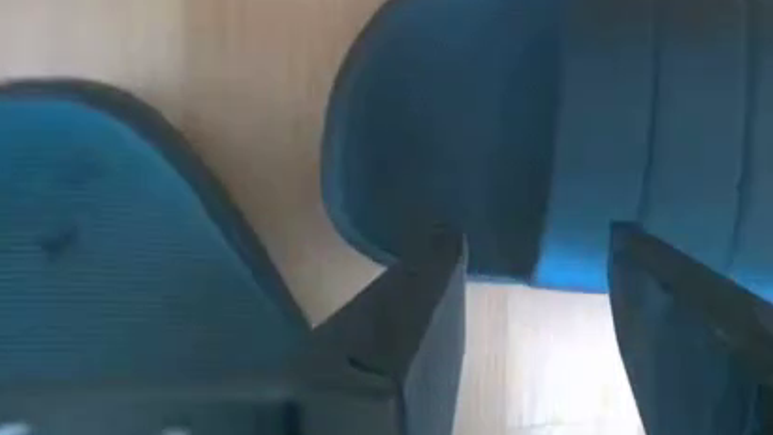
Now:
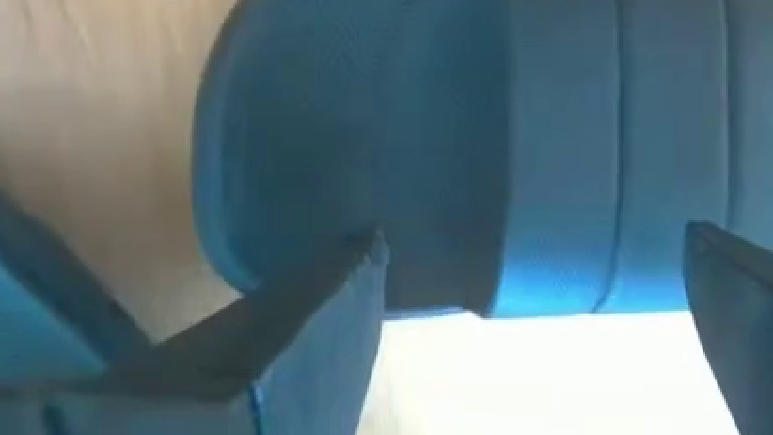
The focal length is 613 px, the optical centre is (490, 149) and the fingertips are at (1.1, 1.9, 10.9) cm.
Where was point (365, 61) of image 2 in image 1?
[455, 73]
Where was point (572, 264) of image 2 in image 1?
[599, 253]
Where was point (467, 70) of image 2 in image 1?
[531, 86]
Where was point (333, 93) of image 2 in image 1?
[429, 98]
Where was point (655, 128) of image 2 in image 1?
[676, 145]
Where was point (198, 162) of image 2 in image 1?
[328, 148]
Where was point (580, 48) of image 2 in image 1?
[619, 75]
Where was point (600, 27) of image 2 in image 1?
[638, 64]
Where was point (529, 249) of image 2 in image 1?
[565, 239]
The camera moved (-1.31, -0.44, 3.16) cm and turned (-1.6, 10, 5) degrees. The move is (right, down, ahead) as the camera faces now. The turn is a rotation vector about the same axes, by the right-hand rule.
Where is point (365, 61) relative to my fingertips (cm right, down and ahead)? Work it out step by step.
Same point in image 1: (455, 73)
Lens distortion: small
With the camera's turn undone = (455, 73) rotated by (1.6, -10, -5) degrees = (338, 61)
Disparity in x = 338 − 365 = -27 px
Pixels from centre = 338 − 490 = -152 px
Depth = (focal length × move right − pixels from centre × move ahead) ÷ disparity = (613 × (-1.31) − (-152) × 3.16) ÷ (-27) = (-803.03 − (-480.32)) ÷ (-27) = -322.71 ÷ (-27) = 12.0 cm
Right of the camera = (x − centre x) × depth ÷ focal length = (365 − 490) × 12.0 ÷ 613 = -2.4 cm
Down from the camera = (y − centre y) × depth ÷ focal length = (61 − 149) × 12.0 ÷ 613 = -1.7 cm
From the fingertips = (right, down, depth) − fingertips = (-2.4, -1.7, 12.0) − (1.1, 1.9, 10.9) = (-3.5, -3.6, 1.1) cm
Would the fingertips close on that exact spot? no
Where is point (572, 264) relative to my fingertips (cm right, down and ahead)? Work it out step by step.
Same point in image 1: (599, 253)
Lens distortion: small
With the camera's turn undone = (599, 253) rotated by (1.6, -10, -5) degrees = (498, 229)
Disparity in x = 498 − 572 = -74 px
Pixels from centre = 498 − 490 = 8 px
Depth = (focal length × move right − pixels from centre × move ahead) ÷ disparity = (613 × (-1.31) − 8 × 3.16) ÷ (-74) = (-803.03 − 25.28) ÷ (-74) = -828.31 ÷ (-74) = 11.2 cm
Right of the camera = (x − centre x) × depth ÷ focal length = (572 − 490) × 11.2 ÷ 613 = 1.5 cm
Down from the camera = (y − centre y) × depth ÷ focal length = (264 − 149) × 11.2 ÷ 613 = 2.1 cm
From the fingertips = (right, down, depth) − fingertips = (1.5, 2.1, 11.2) − (1.1, 1.9, 10.9) = (0.4, 0.2, 0.3) cm
Would the fingertips close on that exact spot? yes
